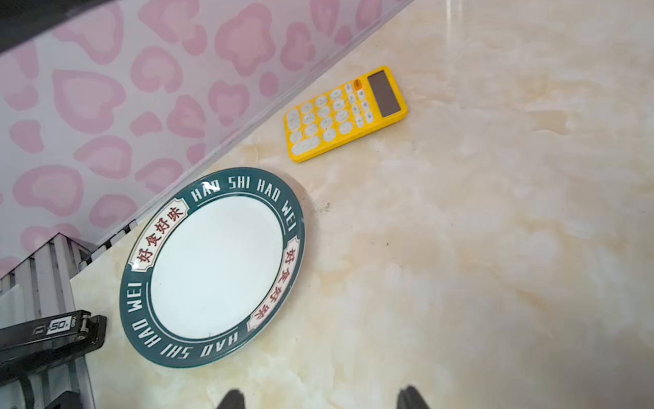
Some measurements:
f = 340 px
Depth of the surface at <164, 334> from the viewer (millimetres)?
310 mm.
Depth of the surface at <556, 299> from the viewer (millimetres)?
250 mm.
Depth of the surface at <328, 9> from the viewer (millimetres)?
524 mm.
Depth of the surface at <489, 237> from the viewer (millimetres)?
288 mm.
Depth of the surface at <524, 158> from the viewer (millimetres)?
319 mm.
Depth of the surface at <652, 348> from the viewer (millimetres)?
220 mm.
